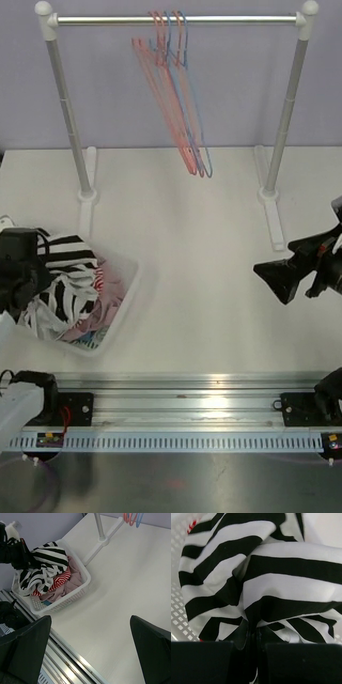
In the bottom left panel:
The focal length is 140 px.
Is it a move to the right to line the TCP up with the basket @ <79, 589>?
no
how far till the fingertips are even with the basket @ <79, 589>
~28.1 cm
